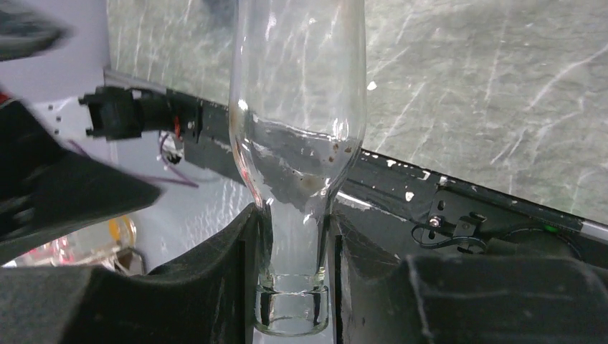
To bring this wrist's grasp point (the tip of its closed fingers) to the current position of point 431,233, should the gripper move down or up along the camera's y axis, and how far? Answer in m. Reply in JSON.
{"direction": "down", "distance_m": 0.050}

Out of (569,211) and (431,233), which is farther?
(431,233)

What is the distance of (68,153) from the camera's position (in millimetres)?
183

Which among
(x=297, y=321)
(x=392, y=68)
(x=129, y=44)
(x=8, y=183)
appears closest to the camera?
(x=297, y=321)

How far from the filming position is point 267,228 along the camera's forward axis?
11.6 cm

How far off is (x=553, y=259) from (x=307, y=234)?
86 mm

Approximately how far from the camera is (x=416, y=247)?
34.7cm

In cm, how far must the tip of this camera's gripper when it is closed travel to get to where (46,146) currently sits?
15.2

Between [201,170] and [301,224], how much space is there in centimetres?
50.4

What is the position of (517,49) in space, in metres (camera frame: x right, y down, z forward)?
(0.178, -0.104, 0.263)

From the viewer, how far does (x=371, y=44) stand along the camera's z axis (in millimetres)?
339

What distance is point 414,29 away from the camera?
0.31 m

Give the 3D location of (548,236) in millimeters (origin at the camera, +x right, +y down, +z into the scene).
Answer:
(202, 56, 260)

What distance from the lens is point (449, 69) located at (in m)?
0.30

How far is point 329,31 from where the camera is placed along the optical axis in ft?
0.37

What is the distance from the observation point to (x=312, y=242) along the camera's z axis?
0.374 feet

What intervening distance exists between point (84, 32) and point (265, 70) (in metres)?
0.80

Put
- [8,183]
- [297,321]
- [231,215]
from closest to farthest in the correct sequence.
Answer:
[297,321]
[8,183]
[231,215]

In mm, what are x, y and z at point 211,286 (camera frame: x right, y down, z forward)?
(-19, 23, 61)

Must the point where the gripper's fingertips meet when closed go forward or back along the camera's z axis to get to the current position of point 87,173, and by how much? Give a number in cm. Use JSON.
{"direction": "forward", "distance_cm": 2.6}

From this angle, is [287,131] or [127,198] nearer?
[287,131]

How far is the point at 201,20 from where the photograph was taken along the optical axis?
49.9 centimetres

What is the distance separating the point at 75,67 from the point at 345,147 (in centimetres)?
81.9

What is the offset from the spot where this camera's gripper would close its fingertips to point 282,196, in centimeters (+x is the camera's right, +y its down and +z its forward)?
(-0.4, -0.9, -3.5)

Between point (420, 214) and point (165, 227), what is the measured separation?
59.5 cm

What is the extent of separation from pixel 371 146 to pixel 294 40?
0.26 metres

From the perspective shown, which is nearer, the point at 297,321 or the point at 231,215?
the point at 297,321
